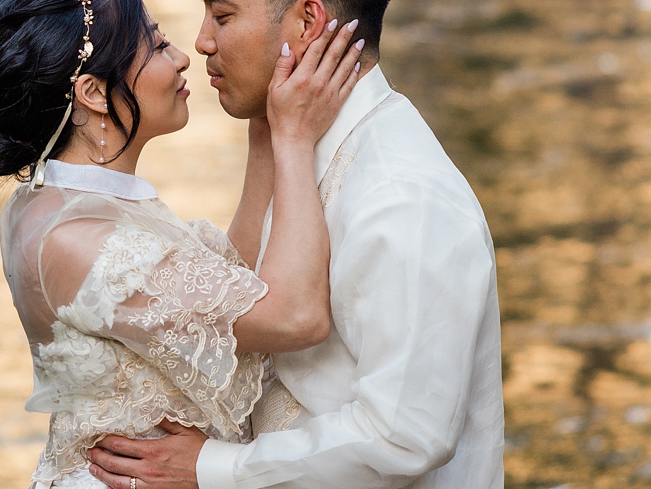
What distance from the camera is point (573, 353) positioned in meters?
17.6

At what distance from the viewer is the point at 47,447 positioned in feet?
22.6

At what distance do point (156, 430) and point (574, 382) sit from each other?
1052 cm

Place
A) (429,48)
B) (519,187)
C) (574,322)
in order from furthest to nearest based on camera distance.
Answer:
1. (429,48)
2. (519,187)
3. (574,322)

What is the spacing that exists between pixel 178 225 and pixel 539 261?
1370 cm

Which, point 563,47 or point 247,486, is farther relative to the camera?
point 563,47

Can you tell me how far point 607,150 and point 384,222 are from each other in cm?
1912

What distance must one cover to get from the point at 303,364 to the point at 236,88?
0.67 metres

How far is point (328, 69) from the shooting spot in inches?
251

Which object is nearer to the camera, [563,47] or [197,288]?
[197,288]

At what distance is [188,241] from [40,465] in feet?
2.31

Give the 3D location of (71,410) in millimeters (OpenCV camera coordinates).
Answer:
(-568, 371, 6717)

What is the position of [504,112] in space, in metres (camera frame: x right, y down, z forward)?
(1.59, -1.18, 27.09)

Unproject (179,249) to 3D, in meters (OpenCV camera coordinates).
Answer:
(-0.31, 0.01, 6.41)

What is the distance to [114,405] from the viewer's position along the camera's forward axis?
6.56m

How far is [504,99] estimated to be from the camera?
1097 inches

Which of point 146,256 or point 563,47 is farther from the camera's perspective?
point 563,47

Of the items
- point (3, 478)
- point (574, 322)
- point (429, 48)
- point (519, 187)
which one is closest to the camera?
point (3, 478)

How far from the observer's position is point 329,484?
599 cm

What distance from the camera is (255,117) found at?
23.0ft

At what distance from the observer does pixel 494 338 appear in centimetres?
637

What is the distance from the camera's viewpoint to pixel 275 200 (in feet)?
20.6

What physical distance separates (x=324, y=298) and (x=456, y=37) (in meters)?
26.1
